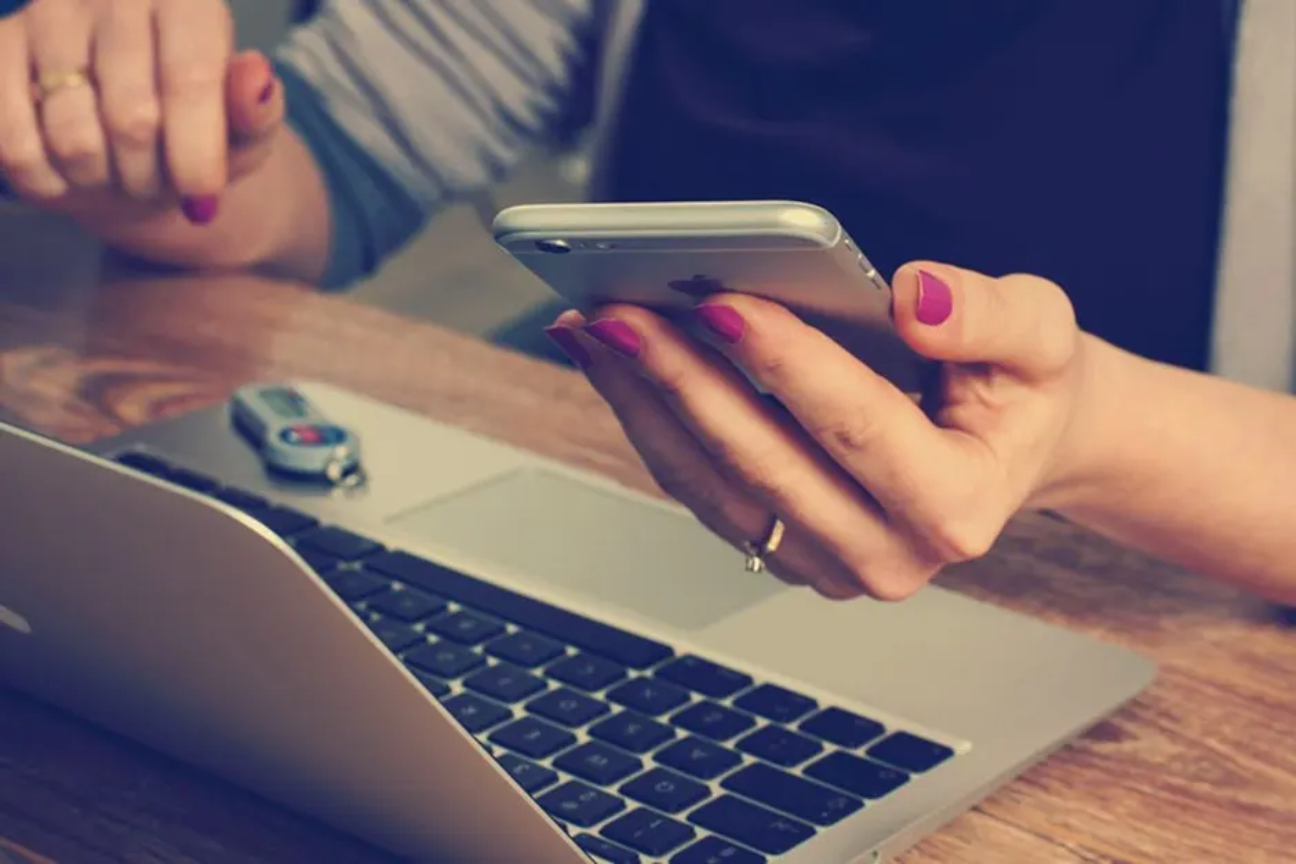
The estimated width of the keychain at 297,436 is 20 mm.
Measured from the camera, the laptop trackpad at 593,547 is 700 mm away.
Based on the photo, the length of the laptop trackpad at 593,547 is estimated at 102 mm.
